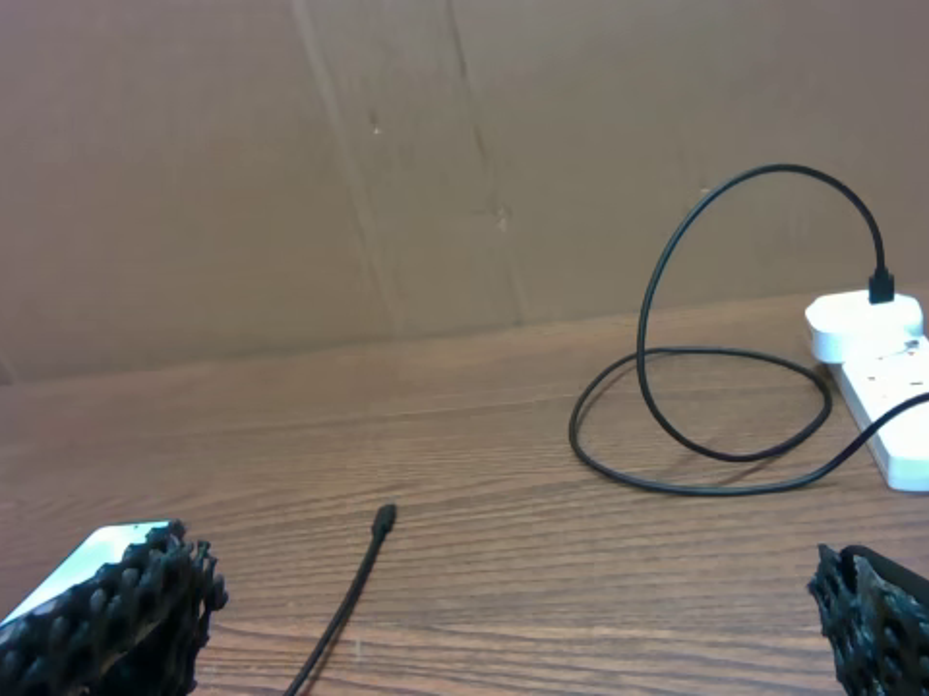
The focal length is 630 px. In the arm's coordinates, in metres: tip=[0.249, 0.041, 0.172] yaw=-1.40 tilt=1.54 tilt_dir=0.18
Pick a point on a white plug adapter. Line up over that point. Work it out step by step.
White plug adapter: at (873, 347)
Where the gripper would land: below the image
Gap right in the image ≈ 0.199 m
Gap up in the image ≈ 0.299 m
Image right, in the arm's axes = (cos(yaw), sin(yaw)) = (cos(-1.40), sin(-1.40)) = (0.170, -0.985)
Image up, in the arm's axes = (-sin(yaw), cos(yaw)) = (0.985, 0.170)
Move = gap right × image right + gap up × image up = 0.199 × (0.170, -0.985) + 0.299 × (0.985, 0.170) = (0.328, -0.145) m
Goal = tip + move = (0.249, 0.041) + (0.328, -0.145) = (0.577, -0.104) m
Distance to move = √(0.328² + (-0.145)²) = 0.359 m
Lined up before the move (within 0.02 m)? 0.359 ≥ 0.02, so no
